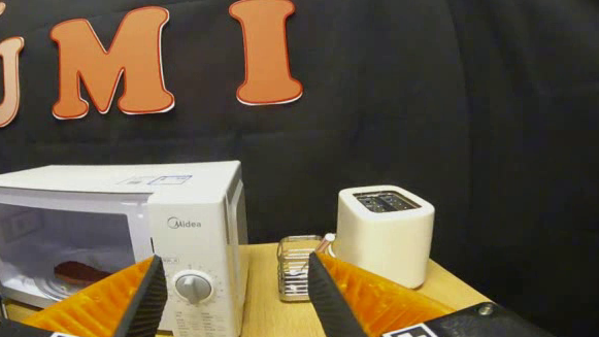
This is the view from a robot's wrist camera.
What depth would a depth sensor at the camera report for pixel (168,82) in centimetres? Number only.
73.0
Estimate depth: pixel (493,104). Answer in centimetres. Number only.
74.0
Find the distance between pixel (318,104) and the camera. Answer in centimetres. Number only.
77.8
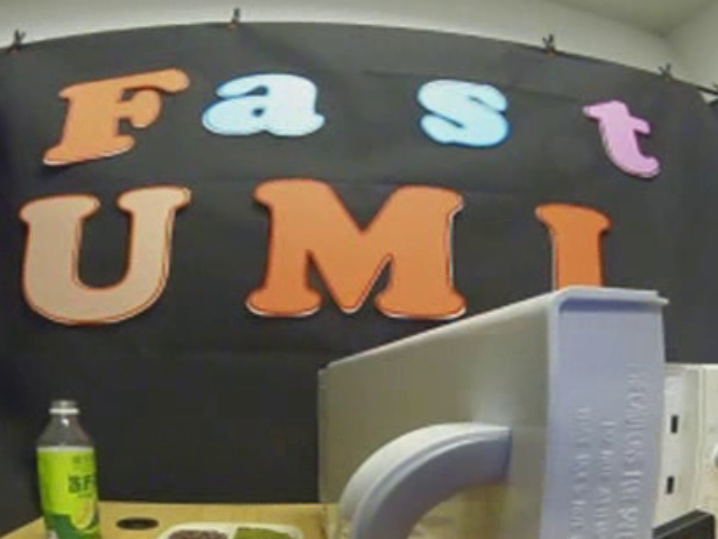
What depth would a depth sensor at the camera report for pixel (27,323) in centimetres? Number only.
84.5
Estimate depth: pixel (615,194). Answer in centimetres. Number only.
104.4
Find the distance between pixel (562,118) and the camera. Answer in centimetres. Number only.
109.9
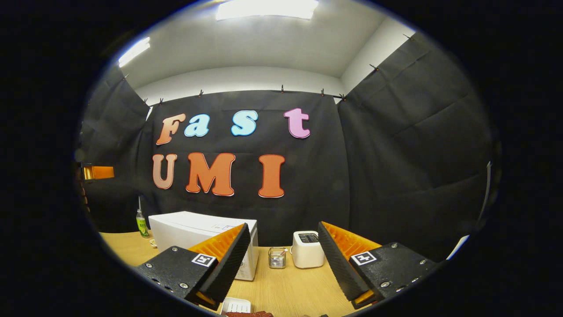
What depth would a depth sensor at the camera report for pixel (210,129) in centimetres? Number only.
91.7
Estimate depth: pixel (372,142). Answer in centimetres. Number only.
79.9
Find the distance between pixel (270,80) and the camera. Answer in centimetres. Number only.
180.8
